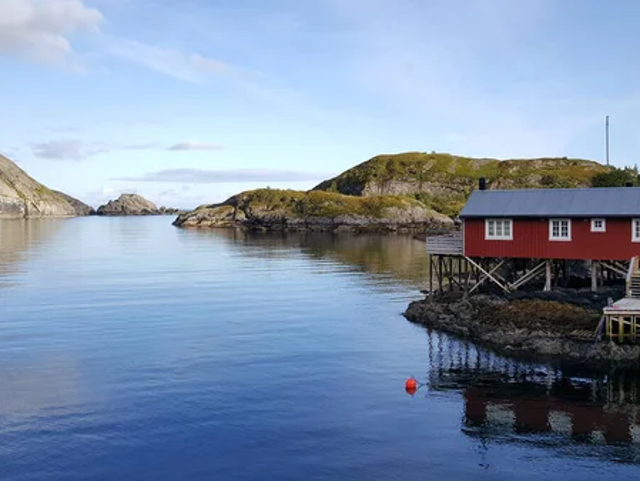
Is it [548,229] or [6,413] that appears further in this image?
[548,229]

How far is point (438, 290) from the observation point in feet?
186

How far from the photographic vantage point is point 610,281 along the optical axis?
4951 centimetres

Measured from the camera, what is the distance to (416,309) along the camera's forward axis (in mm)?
47897

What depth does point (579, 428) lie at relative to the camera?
2494 centimetres

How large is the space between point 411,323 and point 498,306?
20.5ft

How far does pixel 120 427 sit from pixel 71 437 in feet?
5.86

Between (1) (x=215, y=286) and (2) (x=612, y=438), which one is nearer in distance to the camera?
(2) (x=612, y=438)

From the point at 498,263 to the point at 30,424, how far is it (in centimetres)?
3555

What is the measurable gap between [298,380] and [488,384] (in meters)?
8.87

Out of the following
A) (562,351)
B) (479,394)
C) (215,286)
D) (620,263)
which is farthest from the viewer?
(215,286)

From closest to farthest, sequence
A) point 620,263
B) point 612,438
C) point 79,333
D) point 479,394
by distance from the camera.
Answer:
point 612,438
point 479,394
point 79,333
point 620,263

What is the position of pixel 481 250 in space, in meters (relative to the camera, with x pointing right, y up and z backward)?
(11.64, -0.72, -48.01)

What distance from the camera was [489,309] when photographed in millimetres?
42691

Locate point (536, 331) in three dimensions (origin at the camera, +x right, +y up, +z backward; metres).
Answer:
(12.19, -5.13, -37.38)

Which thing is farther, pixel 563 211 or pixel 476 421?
pixel 563 211

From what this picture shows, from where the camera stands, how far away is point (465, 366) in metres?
34.4

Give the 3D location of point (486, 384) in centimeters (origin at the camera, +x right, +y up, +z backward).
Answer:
(776, -670, -3093)

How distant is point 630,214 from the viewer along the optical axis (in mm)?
41938

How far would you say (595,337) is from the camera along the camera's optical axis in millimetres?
35234

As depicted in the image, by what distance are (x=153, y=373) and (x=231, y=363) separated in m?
4.16

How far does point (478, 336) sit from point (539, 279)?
14617mm

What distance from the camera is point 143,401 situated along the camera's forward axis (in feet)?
92.7
